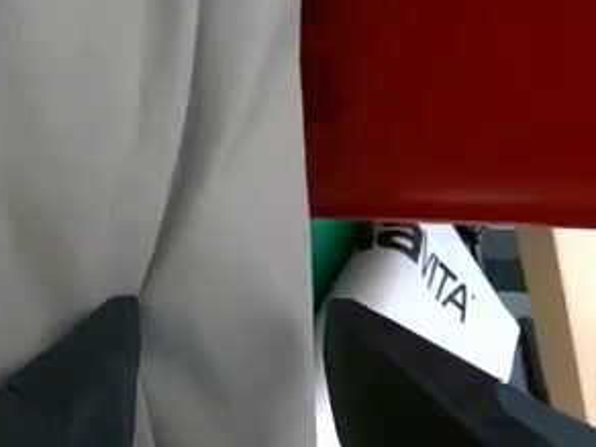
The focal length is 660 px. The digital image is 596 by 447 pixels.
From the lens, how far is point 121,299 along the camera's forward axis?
0.10 meters

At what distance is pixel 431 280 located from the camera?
353 millimetres

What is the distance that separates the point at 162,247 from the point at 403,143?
12.5cm

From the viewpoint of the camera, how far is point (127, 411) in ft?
0.29

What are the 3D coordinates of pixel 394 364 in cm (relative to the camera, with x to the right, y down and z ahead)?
(1.1, 1.7, 8.5)

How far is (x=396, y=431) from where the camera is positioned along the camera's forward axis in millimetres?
85

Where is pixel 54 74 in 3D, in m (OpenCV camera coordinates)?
(-0.044, -0.027, 0.113)

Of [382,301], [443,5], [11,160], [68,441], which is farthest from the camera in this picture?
[382,301]

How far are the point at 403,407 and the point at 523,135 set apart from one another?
13.8 cm

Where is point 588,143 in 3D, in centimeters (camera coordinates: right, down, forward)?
(7.6, -2.1, 19.3)

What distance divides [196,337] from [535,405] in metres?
0.07

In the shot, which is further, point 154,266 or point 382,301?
point 382,301

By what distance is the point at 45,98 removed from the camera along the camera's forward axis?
0.11 metres

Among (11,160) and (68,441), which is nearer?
(68,441)

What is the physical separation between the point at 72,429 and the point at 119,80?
7.7 centimetres

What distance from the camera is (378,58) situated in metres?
0.22

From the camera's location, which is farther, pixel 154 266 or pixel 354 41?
pixel 354 41

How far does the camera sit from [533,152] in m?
0.20

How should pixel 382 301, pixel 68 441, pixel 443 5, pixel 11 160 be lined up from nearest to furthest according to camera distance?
pixel 68 441 < pixel 11 160 < pixel 443 5 < pixel 382 301

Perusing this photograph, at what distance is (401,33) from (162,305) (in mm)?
131

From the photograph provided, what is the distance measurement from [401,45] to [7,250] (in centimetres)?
14.9

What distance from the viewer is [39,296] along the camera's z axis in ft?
0.36

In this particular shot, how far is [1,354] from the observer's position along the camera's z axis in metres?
0.11
